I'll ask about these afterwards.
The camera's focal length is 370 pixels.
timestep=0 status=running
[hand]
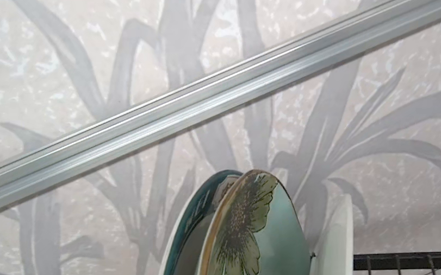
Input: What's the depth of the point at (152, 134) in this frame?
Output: Approximately 347 mm.
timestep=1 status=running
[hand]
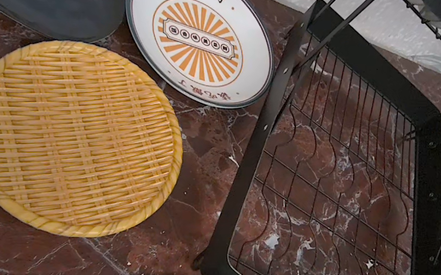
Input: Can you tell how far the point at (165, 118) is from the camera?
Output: 384 mm, roughly.
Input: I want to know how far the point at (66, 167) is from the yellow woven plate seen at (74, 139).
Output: It's about 27 mm.
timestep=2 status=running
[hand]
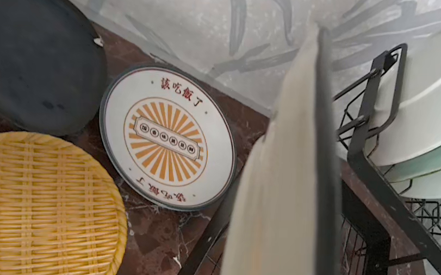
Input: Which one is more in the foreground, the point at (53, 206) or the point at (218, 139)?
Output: That's the point at (53, 206).
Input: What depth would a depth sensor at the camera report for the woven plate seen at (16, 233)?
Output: Around 349 mm.
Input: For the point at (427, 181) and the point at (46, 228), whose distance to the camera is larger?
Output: That would be the point at (46, 228).
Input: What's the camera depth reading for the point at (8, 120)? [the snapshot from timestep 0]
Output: That's 361 mm.
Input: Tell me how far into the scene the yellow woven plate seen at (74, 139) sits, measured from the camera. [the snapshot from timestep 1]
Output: Approximately 338 mm.
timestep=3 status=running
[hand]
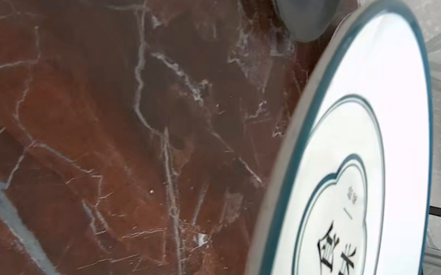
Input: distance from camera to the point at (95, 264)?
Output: 227 mm from the camera.
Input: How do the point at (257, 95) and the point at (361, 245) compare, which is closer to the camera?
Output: The point at (361, 245) is nearer.
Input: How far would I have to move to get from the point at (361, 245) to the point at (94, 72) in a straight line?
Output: Best guess: 171 mm.
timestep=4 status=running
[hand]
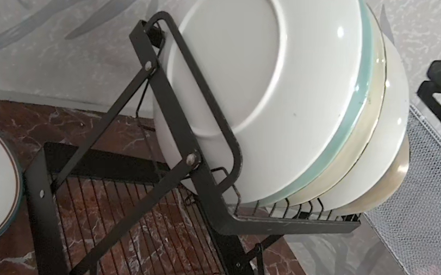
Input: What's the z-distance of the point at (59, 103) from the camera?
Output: Its depth is about 598 mm.
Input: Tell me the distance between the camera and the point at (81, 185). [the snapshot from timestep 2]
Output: Estimated at 398 mm.
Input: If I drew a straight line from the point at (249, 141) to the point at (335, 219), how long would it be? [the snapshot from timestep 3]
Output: They're about 191 mm apart.
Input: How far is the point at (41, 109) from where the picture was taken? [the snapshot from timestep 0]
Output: The depth is 362 mm.
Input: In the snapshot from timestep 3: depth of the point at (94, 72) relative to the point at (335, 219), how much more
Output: Roughly 80 mm farther from the camera.
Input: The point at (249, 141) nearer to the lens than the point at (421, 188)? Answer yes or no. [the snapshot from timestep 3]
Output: No
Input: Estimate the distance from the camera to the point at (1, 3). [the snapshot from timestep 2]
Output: 442 mm or so.
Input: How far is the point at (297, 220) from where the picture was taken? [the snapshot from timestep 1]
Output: About 437 mm from the camera.
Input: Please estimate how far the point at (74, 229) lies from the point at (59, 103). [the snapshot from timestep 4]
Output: roughly 221 mm
